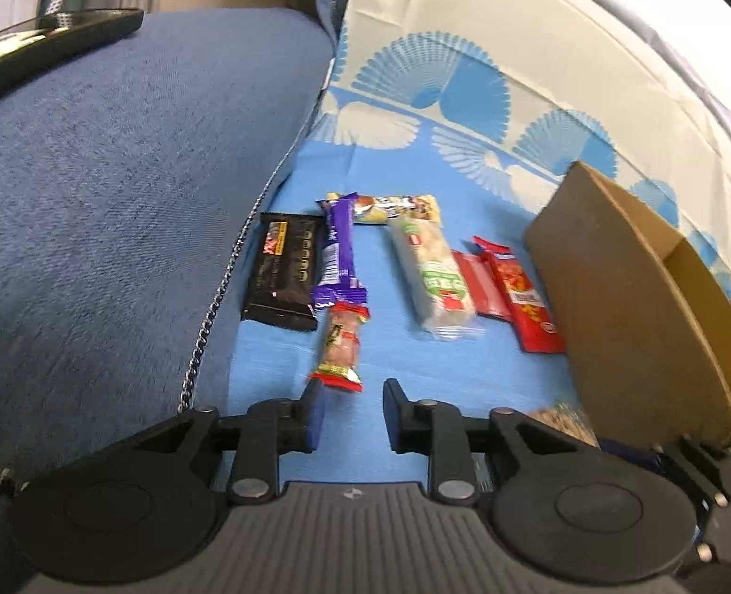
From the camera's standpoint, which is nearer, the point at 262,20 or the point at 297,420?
the point at 297,420

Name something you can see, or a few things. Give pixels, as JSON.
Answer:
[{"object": "small red-ended candy bar", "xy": [341, 348]}]

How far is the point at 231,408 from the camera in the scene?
0.585ft

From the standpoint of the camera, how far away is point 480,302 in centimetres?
29.5

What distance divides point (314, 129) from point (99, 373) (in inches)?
18.97

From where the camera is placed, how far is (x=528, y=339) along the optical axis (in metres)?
0.287

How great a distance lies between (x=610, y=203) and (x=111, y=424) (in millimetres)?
392

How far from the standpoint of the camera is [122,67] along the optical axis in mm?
88

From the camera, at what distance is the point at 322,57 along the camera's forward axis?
0.369 m

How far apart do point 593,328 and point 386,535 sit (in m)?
0.305

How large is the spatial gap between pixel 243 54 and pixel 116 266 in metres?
0.172

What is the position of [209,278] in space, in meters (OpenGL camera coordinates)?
(-0.077, 0.009, -0.161)

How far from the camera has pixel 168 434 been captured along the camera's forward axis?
0.077 meters

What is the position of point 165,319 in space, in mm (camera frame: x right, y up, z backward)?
(-75, -8, -116)

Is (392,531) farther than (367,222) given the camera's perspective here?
No

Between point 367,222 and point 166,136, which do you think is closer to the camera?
point 166,136

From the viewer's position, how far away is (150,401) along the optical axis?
10.4 cm

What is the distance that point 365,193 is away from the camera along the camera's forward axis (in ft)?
1.223
